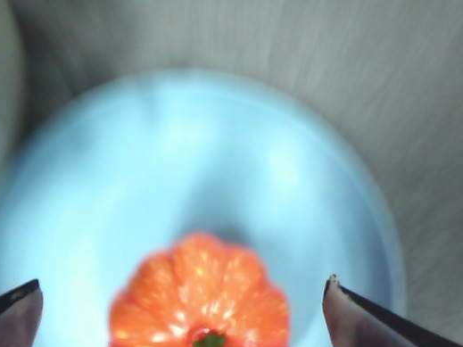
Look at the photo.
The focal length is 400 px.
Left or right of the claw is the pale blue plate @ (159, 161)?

left

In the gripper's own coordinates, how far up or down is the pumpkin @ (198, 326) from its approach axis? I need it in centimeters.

2.4 cm down

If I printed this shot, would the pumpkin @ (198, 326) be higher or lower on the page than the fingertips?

lower

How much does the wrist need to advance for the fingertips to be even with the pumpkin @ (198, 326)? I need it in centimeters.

1.2 cm

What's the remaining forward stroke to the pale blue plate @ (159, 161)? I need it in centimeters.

10.1 cm

